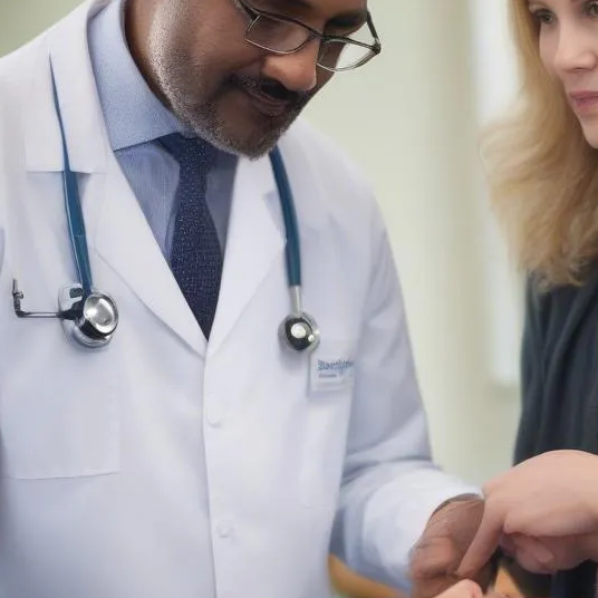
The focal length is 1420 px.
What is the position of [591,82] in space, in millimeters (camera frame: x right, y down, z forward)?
(328, -243, 1581)

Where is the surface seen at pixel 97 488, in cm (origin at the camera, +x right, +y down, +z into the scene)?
(-20, 19, 143)

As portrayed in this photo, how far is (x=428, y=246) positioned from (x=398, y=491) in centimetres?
302

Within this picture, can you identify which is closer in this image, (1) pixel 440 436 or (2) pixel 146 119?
(2) pixel 146 119

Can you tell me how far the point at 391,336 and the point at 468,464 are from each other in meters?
2.88

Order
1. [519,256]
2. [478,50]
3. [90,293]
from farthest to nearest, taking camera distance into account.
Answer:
[478,50], [519,256], [90,293]

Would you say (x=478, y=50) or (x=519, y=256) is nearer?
(x=519, y=256)

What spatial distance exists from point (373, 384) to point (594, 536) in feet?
1.18

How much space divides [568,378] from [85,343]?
592mm

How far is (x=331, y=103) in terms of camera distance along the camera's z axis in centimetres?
481

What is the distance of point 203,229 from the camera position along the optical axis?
5.20ft

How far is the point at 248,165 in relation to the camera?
165cm

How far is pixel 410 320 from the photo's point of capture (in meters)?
4.71

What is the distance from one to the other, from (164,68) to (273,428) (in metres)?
0.40

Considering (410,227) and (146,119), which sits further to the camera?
(410,227)

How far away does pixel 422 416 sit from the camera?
1.78m

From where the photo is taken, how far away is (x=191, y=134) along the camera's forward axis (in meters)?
1.58

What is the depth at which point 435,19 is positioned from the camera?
446 centimetres

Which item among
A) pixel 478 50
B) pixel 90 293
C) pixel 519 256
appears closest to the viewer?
pixel 90 293

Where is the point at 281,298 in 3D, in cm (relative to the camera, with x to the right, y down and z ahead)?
(-2, 0, 158)

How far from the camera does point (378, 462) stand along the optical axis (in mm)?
1740

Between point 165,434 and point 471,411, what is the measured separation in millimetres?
3163

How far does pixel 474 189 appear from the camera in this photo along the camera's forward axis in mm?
4501
